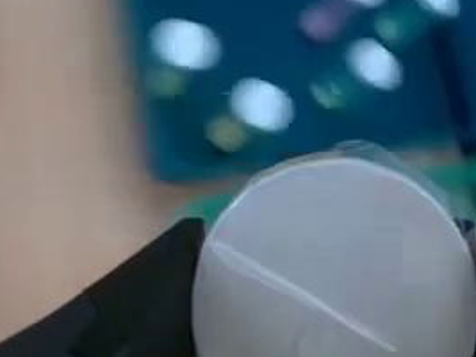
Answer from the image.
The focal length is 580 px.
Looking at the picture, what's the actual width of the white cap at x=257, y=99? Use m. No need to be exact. I'd put it at 0.04 m.
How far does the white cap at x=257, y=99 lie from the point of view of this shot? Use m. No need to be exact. 0.31 m, roughly.
